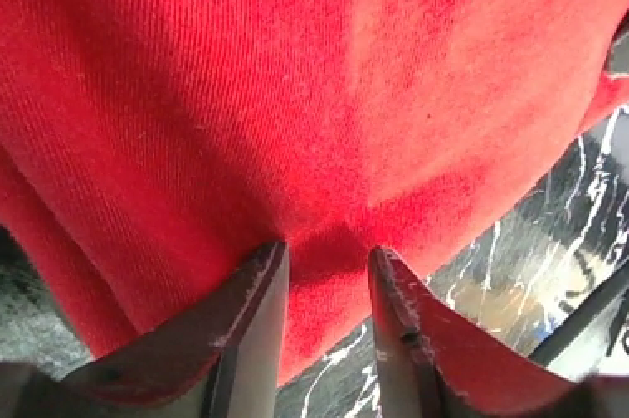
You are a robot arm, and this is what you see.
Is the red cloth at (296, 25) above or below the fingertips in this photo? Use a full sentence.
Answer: The red cloth at (296, 25) appears above the fingertips in the photo.
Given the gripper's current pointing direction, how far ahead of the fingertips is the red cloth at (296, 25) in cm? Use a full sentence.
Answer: Along where the gripper points, the separation between its tips and the red cloth at (296, 25) is 1.1 centimeters.
